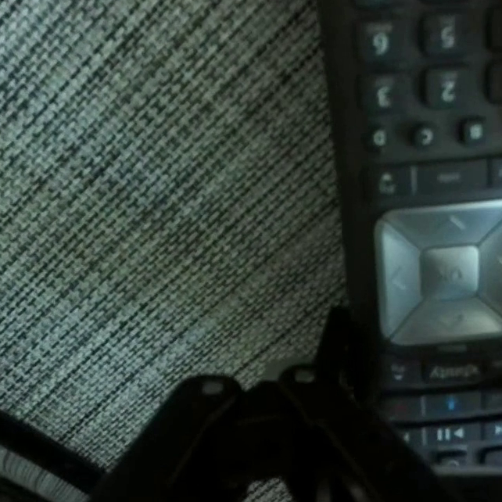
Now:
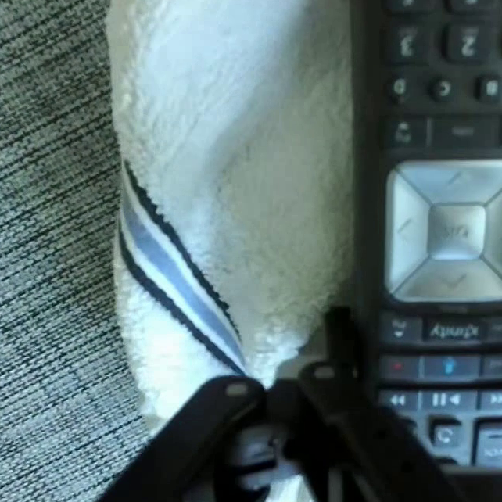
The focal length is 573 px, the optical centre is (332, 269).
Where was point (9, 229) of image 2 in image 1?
out of view
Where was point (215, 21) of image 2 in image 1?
out of view
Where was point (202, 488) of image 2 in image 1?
on the gripper
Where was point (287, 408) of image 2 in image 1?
on the gripper
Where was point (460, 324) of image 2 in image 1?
moved
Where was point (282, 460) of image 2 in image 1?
on the gripper
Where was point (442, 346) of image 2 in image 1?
moved
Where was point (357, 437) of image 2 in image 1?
on the gripper
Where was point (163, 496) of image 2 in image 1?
on the gripper
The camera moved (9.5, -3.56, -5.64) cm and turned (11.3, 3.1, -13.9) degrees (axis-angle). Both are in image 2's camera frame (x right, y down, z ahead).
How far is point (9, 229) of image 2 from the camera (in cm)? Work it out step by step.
Match in image 1: out of view, so can't triangulate
Estimated depth ≈ 19.8 cm
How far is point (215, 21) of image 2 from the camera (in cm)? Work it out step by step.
Match in image 1: out of view, so can't triangulate
Estimated depth ≈ 14.1 cm
